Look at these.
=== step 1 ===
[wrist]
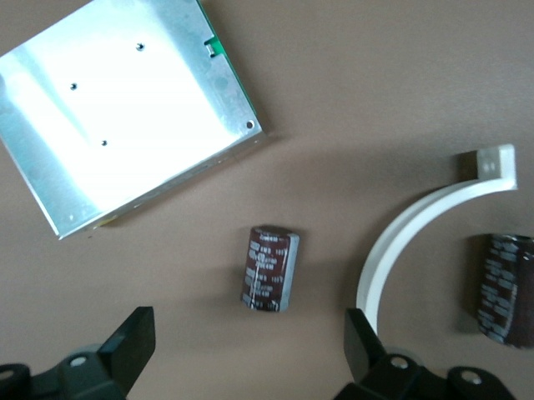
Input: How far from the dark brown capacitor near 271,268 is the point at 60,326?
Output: 164mm
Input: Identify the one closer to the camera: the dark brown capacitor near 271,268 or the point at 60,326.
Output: The dark brown capacitor near 271,268
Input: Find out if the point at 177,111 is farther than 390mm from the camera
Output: No
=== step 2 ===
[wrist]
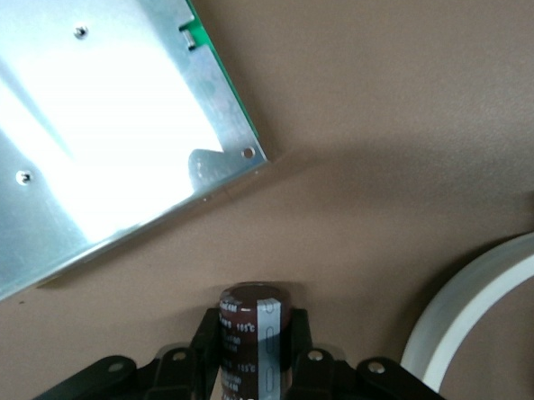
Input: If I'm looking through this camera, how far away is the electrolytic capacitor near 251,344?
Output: 136mm
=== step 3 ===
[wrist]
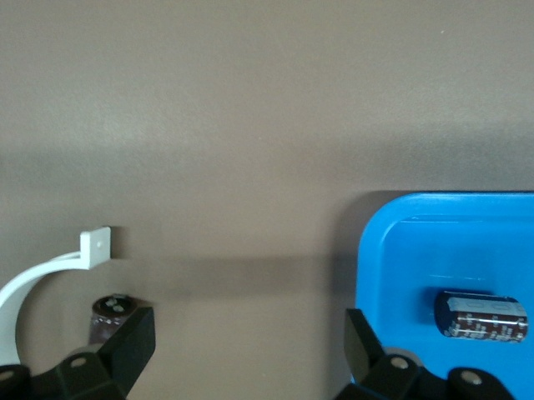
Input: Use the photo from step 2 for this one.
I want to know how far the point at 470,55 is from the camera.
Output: 150mm
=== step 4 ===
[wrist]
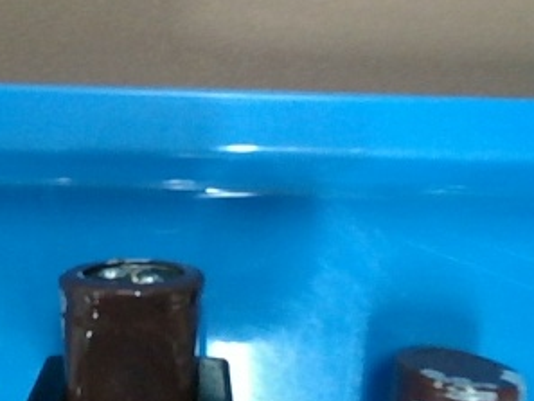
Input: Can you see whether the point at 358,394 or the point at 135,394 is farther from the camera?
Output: The point at 358,394
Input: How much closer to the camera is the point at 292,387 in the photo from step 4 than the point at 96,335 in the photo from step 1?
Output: 41mm
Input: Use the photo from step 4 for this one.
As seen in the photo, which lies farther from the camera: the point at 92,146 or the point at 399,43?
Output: The point at 399,43
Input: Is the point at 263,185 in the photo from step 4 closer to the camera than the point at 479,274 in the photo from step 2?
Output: No
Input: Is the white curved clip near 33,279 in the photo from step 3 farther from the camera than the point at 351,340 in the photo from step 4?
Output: Yes
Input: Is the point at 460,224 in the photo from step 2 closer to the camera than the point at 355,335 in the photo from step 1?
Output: No
